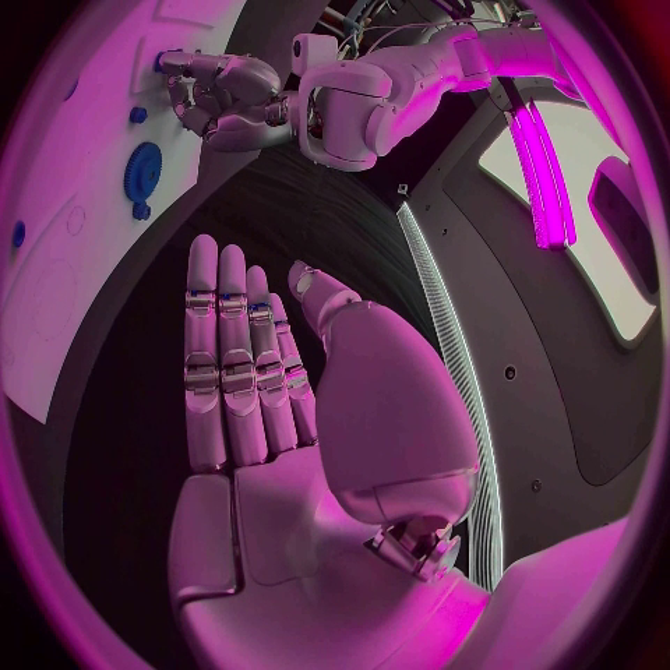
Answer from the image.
Point (458, 272) lies at roughly 5.0ft from the camera.
The camera sees point (447, 313) at a depth of 4.8ft.
Comparing how far point (480, 349) and point (205, 150) are from the camera, the farther is point (480, 349).
From the lens, point (458, 215) is about 5.4ft away.
The distance of point (458, 272) from point (457, 256) is about 0.6ft.
The camera sees point (444, 263) at a depth of 5.6ft.
